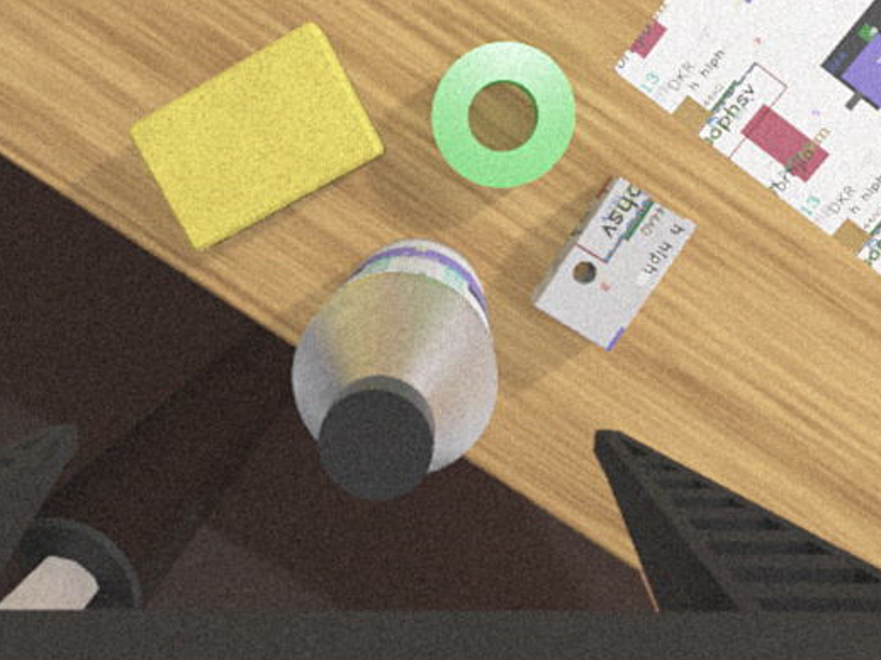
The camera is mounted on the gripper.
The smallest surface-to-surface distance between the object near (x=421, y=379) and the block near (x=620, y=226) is 2.2cm.
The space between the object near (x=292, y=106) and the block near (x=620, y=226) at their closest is 9.7cm.
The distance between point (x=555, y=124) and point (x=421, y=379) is 17.3cm.
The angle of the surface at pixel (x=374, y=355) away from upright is 29 deg.
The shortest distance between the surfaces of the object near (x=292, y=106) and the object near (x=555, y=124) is 2.5cm.
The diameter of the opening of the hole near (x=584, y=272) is 1.1cm.
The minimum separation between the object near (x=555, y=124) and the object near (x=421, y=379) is 3.3cm.
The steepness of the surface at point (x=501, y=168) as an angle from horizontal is 0 deg.
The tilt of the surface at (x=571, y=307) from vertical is 90 deg.
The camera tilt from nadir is 13 deg.
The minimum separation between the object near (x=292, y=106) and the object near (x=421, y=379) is 3.8cm.
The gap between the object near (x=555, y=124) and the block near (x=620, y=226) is 2.6cm.
